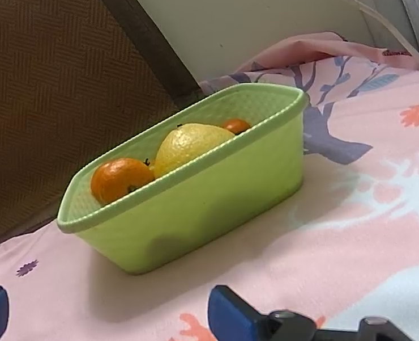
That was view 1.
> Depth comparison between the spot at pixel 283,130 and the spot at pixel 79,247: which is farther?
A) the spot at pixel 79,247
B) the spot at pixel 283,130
A) the spot at pixel 79,247
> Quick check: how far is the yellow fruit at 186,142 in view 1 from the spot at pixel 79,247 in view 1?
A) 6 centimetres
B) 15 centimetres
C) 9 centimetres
B) 15 centimetres
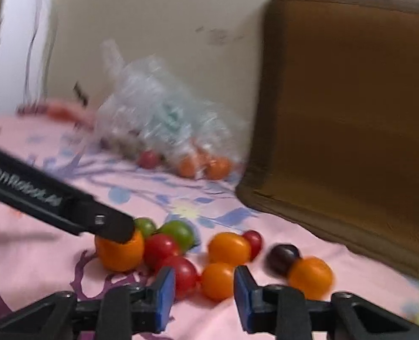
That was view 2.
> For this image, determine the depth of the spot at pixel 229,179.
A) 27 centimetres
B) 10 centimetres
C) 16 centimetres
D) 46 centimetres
D) 46 centimetres
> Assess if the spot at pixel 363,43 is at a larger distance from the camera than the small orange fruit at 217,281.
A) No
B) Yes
B) Yes
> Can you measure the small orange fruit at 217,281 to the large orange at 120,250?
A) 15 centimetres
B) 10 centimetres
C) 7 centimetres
C) 7 centimetres
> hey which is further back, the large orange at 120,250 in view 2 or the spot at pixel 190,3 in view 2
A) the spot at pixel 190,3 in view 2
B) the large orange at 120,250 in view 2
A) the spot at pixel 190,3 in view 2
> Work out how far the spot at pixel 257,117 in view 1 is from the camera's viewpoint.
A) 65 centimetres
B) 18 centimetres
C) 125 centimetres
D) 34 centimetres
D) 34 centimetres
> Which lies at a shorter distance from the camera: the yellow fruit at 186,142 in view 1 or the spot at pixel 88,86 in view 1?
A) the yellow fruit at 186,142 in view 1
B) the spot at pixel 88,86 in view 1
A) the yellow fruit at 186,142 in view 1
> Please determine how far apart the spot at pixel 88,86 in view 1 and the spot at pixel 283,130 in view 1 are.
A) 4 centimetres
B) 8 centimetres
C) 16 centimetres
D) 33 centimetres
D) 33 centimetres
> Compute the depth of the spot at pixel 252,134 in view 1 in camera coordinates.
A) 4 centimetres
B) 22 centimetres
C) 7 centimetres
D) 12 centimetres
B) 22 centimetres
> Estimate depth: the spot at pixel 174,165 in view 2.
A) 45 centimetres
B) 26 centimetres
A) 45 centimetres
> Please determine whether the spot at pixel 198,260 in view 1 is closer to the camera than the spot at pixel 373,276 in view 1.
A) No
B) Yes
A) No
